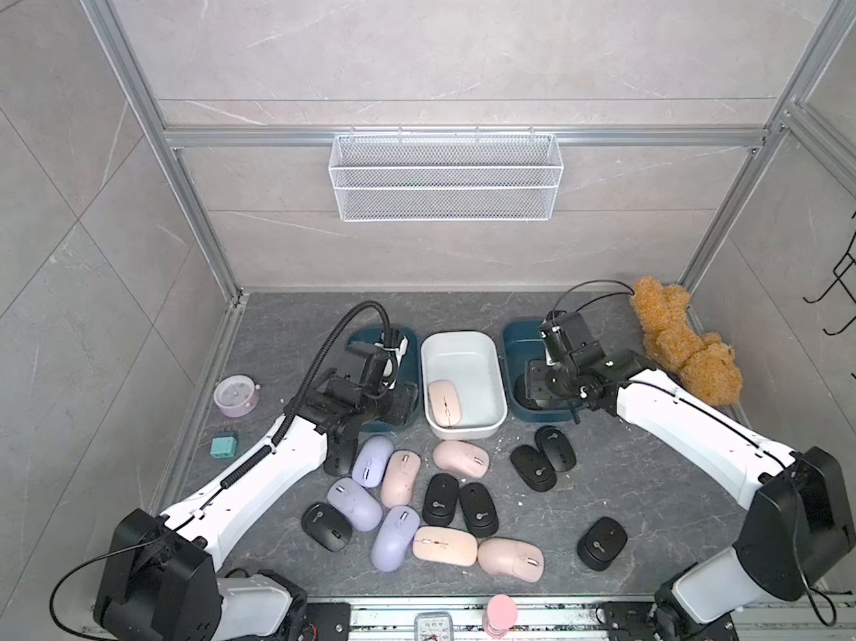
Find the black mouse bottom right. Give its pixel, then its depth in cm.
(602, 541), 82.1 cm
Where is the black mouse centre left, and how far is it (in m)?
(442, 489), 0.877 m
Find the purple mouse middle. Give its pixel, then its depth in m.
(365, 513), 0.854 m
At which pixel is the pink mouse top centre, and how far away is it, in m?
(472, 461), 0.906 m
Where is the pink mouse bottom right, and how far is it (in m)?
(523, 562), 0.790 m
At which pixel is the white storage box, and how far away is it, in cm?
(470, 360), 108.8 cm
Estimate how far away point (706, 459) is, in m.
0.506
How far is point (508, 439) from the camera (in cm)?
96.9
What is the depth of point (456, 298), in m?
1.220
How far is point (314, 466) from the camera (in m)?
0.568
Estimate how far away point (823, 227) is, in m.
0.852
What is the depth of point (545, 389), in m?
0.779
